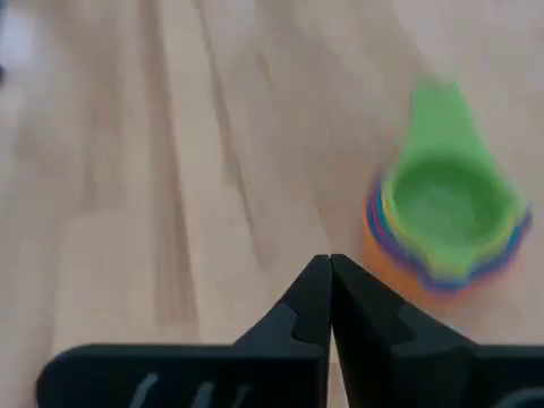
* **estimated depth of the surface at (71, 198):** 11.5 in
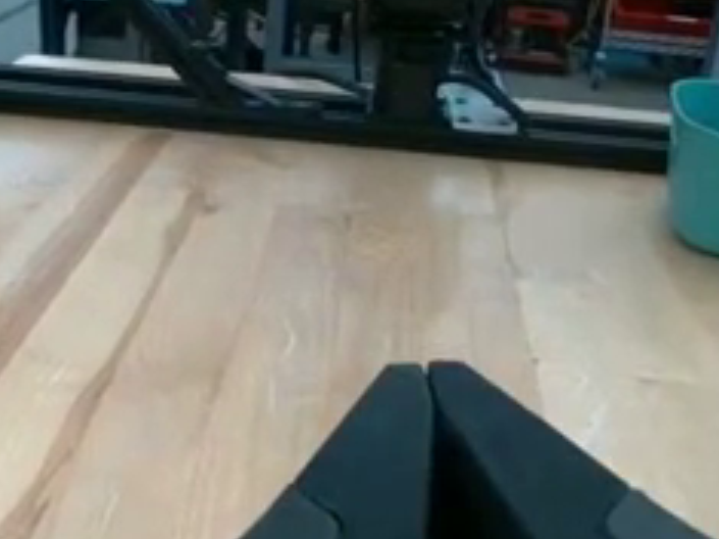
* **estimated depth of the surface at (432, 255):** 22.3 in
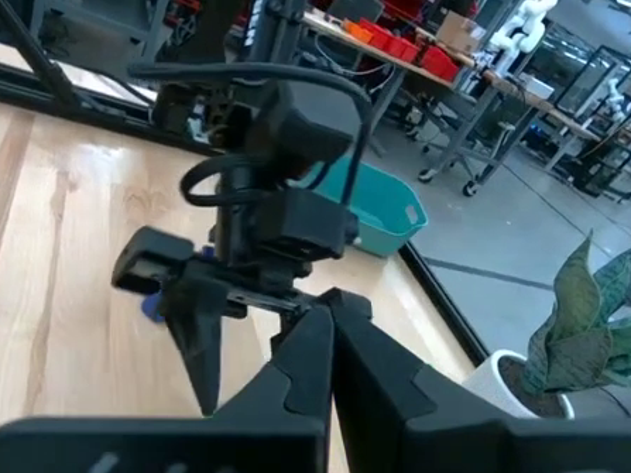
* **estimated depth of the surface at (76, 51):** 101.7 in
